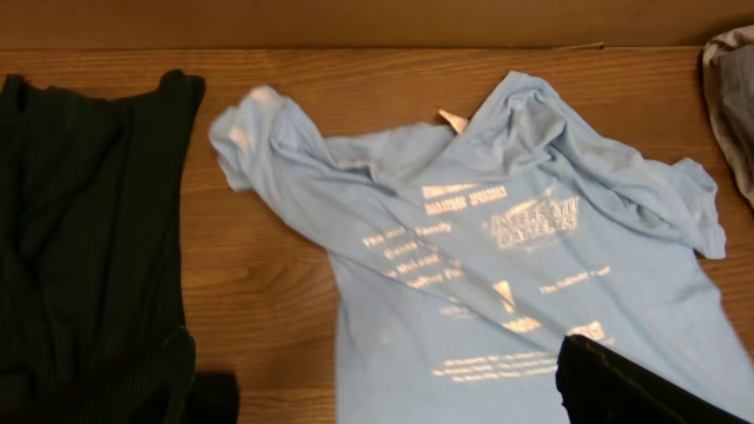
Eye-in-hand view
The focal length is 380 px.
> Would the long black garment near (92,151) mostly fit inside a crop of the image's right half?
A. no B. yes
A.
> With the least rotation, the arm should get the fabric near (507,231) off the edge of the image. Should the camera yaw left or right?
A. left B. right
A.
